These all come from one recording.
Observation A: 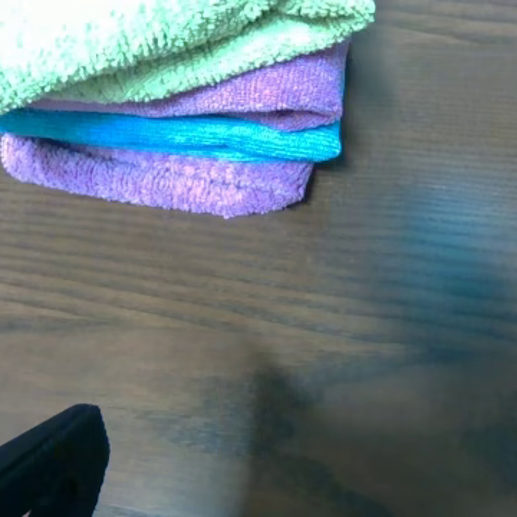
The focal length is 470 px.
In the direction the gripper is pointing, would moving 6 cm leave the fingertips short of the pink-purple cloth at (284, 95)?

Yes.

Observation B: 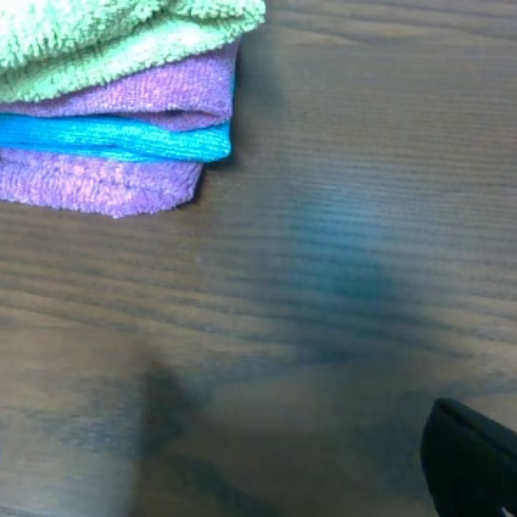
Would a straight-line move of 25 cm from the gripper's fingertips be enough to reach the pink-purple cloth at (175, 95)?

Yes.

